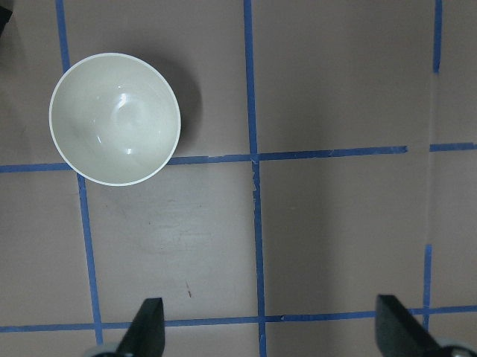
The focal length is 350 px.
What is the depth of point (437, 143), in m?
0.467
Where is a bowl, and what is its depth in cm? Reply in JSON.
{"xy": [115, 115], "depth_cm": 46.1}
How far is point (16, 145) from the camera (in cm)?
47.1
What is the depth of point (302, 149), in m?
0.469
